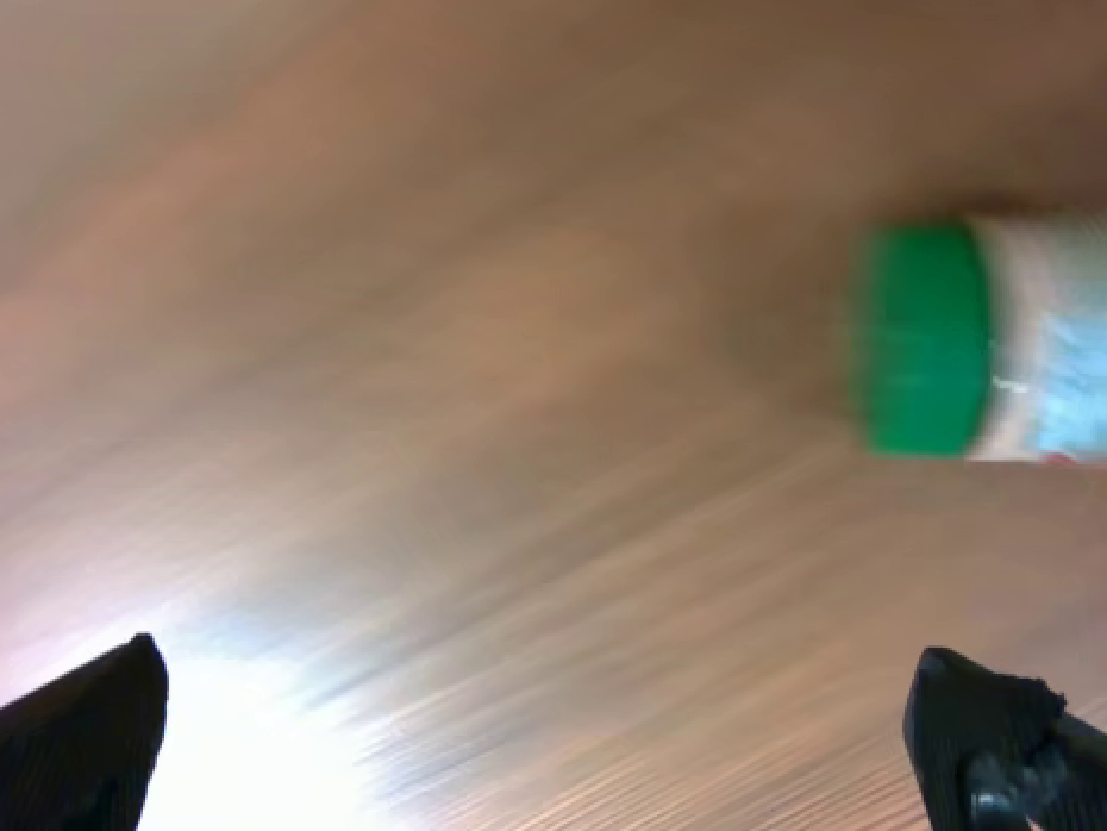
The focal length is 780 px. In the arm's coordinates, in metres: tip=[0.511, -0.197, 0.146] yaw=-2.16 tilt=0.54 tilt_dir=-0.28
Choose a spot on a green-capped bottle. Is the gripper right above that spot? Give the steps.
Green-capped bottle: pixel (1079, 332)
Spot straight below the gripper: (626, 545)
Gap right in the picture ≈ 0.111 m
Gap up in the picture ≈ 0.059 m
Picture right, in the arm's axes = (cos(yaw), sin(yaw)) = (cos(-2.16), sin(-2.16)) = (-0.556, -0.831)
Picture up, in the arm's axes = (-sin(yaw), cos(yaw)) = (0.831, -0.556)
Move = gap right * picture right + gap up * picture up = 0.111 * (-0.556, -0.831) + 0.059 * (0.831, -0.556) = (-0.013, -0.125) m
Target = tip + move = (0.511, -0.197) + (-0.013, -0.125) = (0.498, -0.322) m
Distance to move = sqrt((-0.013)^2 + (-0.125)^2) = 0.126 m
Lined up (within 0.02 m)? 0.126 >= 0.02, so no
